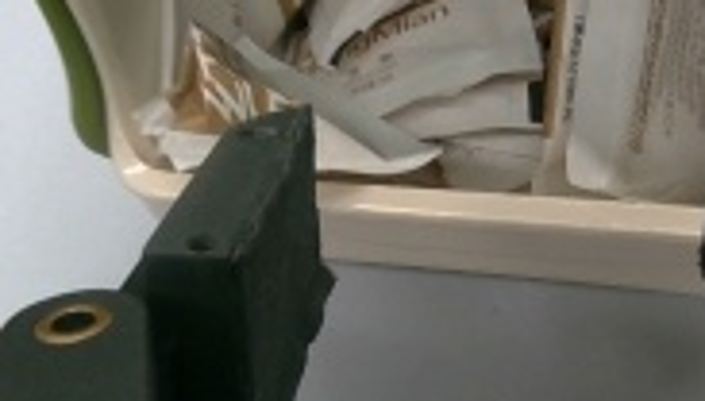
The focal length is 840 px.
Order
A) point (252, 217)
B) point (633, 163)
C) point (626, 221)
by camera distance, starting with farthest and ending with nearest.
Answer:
1. point (633, 163)
2. point (626, 221)
3. point (252, 217)

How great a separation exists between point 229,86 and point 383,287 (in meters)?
0.07

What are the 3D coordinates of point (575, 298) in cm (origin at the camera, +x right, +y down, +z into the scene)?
(5.2, 2.3, 19.4)

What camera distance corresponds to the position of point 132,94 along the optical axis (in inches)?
6.38

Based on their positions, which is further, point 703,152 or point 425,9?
point 425,9

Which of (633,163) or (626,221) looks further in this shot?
(633,163)

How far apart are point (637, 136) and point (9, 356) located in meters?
0.11

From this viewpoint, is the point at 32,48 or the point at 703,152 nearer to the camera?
the point at 703,152

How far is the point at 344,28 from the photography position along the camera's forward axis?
17.6cm

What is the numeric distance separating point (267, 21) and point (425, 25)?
1.60 inches

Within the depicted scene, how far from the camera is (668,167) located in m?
0.14

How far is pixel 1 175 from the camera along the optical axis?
10.61 inches

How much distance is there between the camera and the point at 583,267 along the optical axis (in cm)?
14.3

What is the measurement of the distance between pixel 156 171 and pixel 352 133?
0.121ft

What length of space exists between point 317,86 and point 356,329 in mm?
64

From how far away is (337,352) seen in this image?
20.3cm

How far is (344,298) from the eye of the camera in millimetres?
211

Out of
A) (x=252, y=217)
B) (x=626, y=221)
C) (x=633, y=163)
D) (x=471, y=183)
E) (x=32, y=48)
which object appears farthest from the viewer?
(x=32, y=48)

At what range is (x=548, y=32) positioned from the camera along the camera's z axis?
6.41 inches

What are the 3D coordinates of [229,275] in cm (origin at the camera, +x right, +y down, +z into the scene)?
(-1.0, 0.6, 7.3)

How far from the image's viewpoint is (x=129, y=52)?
16.2 centimetres

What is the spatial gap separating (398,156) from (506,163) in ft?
0.08

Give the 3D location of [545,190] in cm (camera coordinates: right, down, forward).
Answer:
(3.5, -0.2, 15.0)
